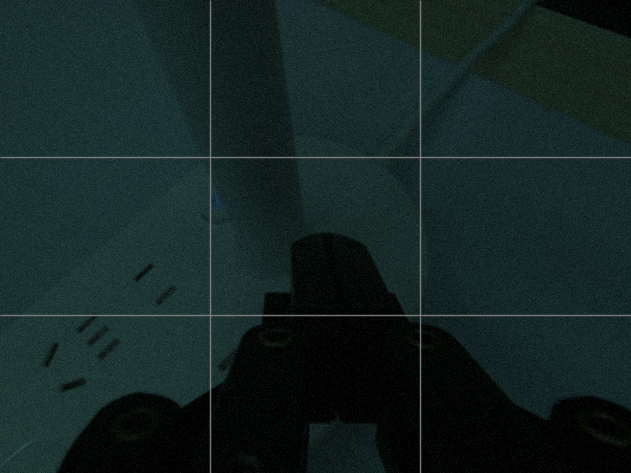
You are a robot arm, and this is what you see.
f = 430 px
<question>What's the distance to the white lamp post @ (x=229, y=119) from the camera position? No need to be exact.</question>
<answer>8 centimeters.</answer>
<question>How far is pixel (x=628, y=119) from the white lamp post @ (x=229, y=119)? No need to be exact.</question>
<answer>22 centimeters.</answer>
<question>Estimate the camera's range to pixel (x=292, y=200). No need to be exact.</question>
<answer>10 centimeters.</answer>
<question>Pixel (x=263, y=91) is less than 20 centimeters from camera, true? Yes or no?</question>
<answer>Yes.</answer>
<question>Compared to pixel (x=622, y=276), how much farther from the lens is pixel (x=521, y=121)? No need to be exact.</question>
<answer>4 centimeters.</answer>
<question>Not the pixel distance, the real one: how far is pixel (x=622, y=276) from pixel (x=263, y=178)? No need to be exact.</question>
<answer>14 centimeters.</answer>
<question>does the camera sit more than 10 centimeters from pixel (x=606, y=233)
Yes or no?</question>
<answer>Yes.</answer>
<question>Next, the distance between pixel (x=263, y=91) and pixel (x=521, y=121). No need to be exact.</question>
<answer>16 centimeters.</answer>
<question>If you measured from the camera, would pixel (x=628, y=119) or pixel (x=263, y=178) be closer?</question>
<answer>Pixel (x=263, y=178).</answer>
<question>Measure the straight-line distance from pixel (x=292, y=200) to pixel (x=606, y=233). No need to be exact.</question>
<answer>14 centimeters.</answer>
